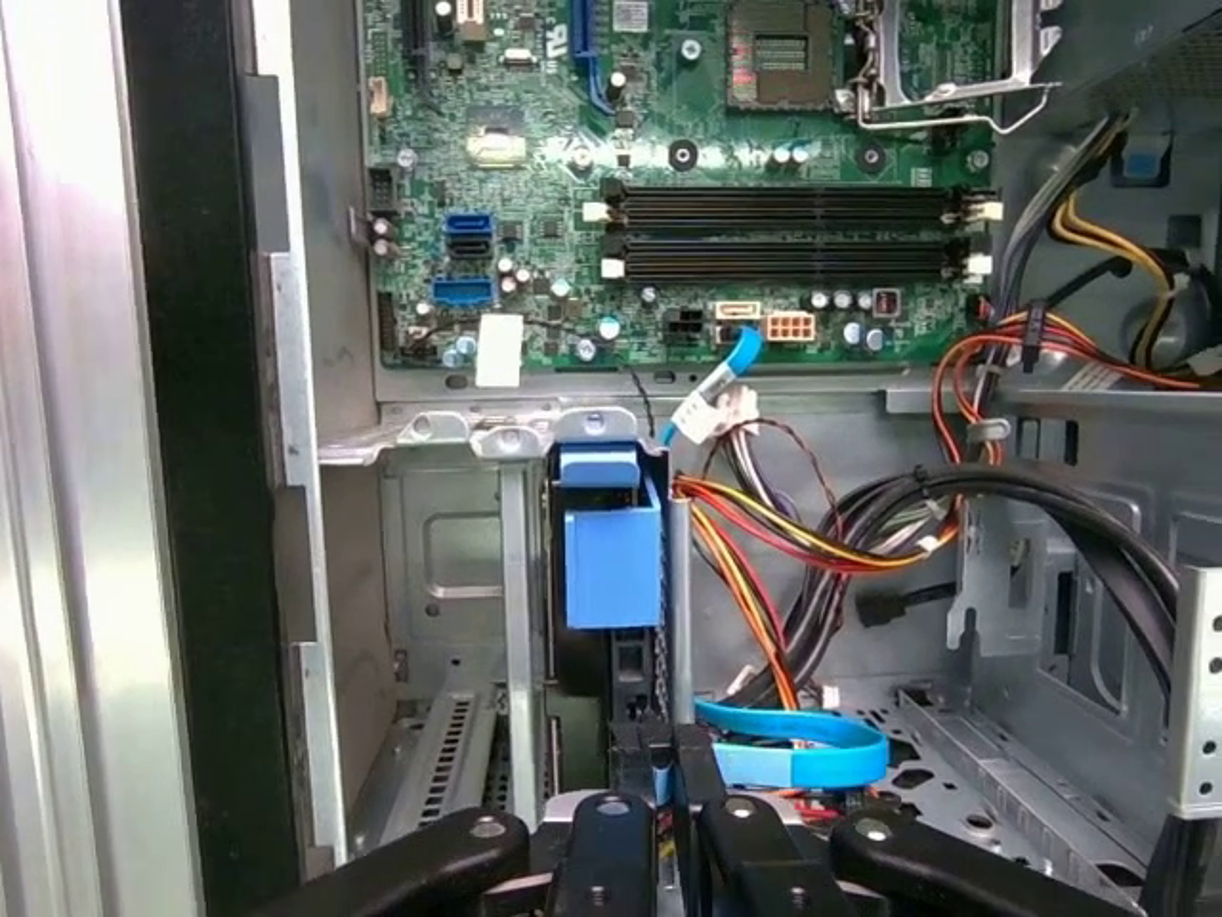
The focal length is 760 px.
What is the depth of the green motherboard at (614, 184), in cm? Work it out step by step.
Physical size ≈ 24.7 cm
Edge pixels: (369, 184), (988, 184)
Size in the image = 988 − 369 = 619 px
Depth = focal length × physical size / size in the image = 760 × 24.7 / 619 = 30.3 cm
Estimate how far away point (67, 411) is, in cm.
13.8
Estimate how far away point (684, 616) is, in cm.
18.0
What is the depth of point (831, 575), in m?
0.28
